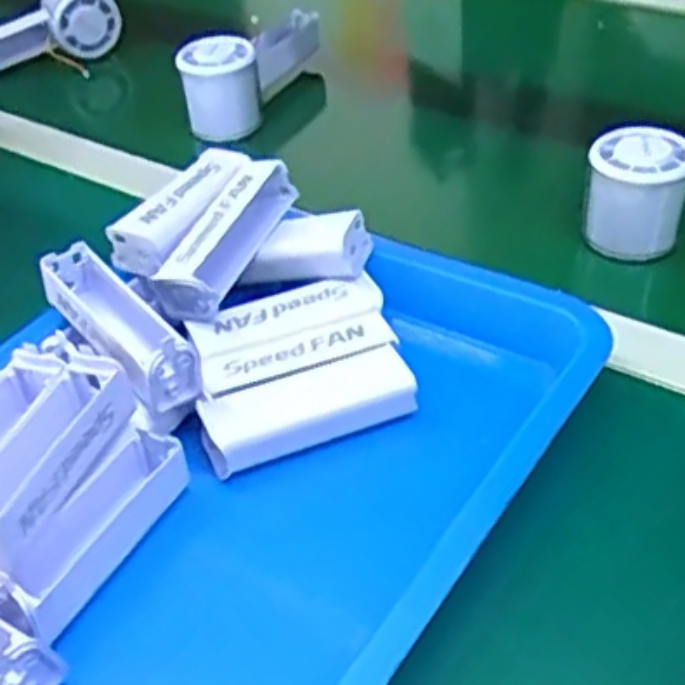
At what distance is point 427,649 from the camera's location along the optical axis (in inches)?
14.58

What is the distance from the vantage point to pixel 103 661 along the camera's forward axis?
38.2 centimetres

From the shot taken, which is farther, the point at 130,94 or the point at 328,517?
the point at 130,94

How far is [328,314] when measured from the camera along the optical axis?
1.643ft

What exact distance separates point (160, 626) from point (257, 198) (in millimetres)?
243

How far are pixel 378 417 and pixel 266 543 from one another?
0.082 m

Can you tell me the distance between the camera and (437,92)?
111.5 cm

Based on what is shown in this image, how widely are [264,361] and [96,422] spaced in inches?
3.80

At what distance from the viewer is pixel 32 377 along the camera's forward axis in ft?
1.410

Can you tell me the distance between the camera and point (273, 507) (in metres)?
0.445

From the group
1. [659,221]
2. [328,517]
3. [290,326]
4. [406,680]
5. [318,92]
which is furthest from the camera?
[318,92]

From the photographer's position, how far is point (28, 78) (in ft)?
2.962

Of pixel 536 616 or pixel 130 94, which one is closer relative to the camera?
pixel 536 616

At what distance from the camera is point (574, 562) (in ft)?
1.357

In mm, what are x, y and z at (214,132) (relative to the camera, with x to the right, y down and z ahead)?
(-99, -162, 751)

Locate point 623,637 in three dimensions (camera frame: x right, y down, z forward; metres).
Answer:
(0.115, 0.120, 0.394)

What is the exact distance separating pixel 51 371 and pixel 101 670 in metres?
0.133

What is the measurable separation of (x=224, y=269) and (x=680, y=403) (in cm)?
23.6

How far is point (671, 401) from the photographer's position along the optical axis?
0.458 m

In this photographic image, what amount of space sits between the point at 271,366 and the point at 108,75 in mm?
549

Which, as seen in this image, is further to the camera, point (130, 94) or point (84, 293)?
point (130, 94)

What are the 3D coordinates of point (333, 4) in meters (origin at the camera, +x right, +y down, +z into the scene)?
(-0.013, -0.488, 1.424)

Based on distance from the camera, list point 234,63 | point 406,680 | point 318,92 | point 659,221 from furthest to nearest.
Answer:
point 318,92, point 234,63, point 659,221, point 406,680
